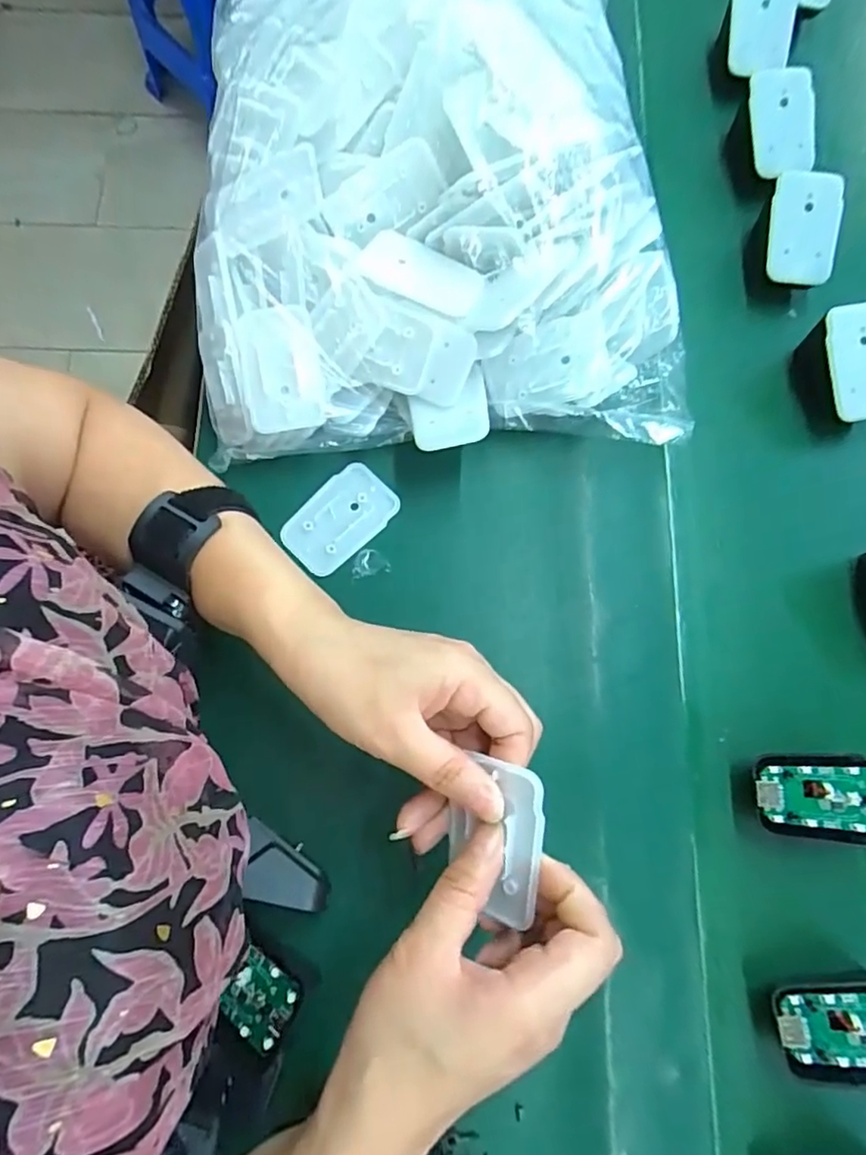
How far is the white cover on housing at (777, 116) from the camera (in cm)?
38.8
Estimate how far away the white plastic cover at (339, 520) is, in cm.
36.8
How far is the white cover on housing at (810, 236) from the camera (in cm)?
37.8
